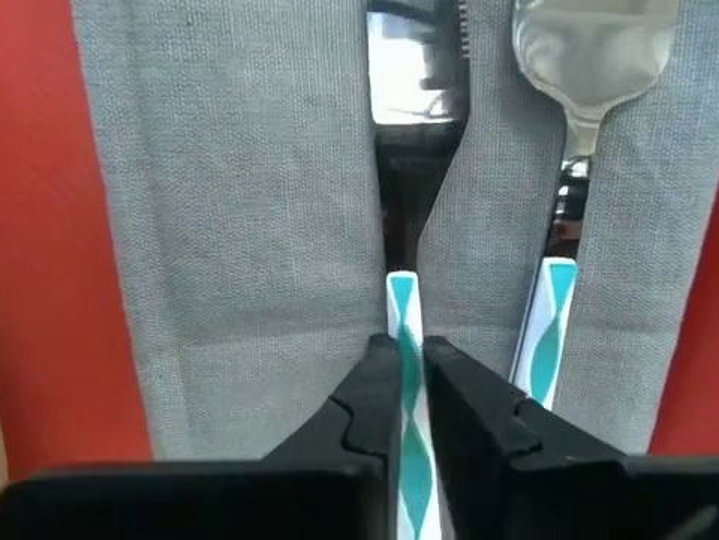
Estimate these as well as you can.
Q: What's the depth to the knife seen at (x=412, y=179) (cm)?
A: 10
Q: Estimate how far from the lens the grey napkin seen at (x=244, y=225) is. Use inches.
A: 4
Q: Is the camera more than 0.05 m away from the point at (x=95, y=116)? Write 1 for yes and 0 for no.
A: 1
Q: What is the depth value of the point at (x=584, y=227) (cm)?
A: 10
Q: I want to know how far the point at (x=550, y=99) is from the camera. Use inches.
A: 4
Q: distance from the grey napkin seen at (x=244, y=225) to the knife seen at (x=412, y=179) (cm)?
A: 4
